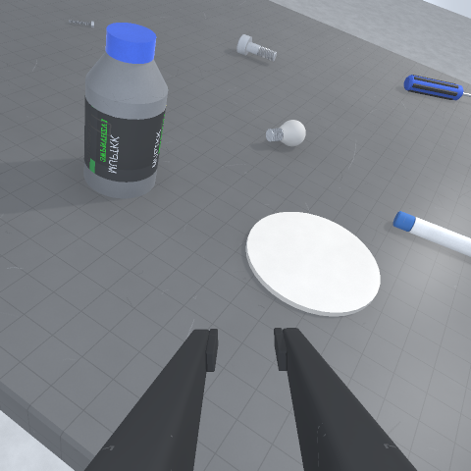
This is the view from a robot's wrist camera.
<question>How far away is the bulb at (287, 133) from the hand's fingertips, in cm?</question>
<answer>The bulb at (287, 133) sits 31.4 cm from the gripper's fingertips.</answer>
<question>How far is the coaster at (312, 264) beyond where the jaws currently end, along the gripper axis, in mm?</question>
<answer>The along-axis distance from the fingertips to the coaster at (312, 264) works out to 181 mm.</answer>
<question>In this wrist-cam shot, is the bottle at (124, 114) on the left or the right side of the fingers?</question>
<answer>In this image, the bottle at (124, 114) sits on the gripper's left.</answer>
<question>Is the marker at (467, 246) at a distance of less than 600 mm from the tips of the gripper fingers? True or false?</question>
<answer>true</answer>
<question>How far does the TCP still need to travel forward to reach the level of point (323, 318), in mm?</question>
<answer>Along where the gripper points, the separation between its tips and point (323, 318) is 147 mm.</answer>
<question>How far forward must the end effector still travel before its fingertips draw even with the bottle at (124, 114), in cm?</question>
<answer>In the pointing direction, the distance still to close between the jaws and the bottle at (124, 114) is 16.0 cm.</answer>
